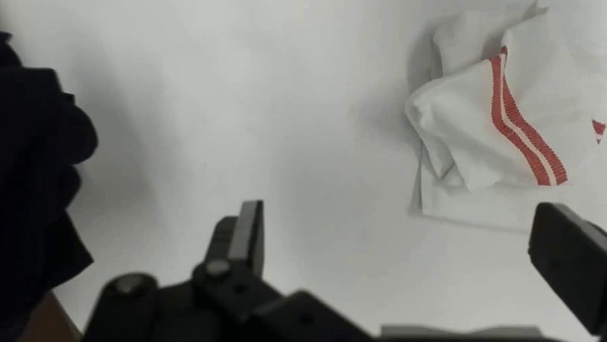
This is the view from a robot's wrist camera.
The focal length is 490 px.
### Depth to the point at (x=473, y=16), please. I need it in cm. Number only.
41.9

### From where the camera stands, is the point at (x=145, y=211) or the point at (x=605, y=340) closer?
point at (x=605, y=340)

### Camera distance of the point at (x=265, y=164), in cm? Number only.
50.0

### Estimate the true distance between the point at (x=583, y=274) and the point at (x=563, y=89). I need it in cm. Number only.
31.8

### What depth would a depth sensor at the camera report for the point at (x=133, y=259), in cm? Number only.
55.6

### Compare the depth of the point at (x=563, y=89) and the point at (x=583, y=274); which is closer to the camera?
point at (x=583, y=274)

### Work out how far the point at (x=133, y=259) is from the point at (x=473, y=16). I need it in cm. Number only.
43.4

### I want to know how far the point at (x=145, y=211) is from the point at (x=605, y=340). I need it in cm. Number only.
49.8

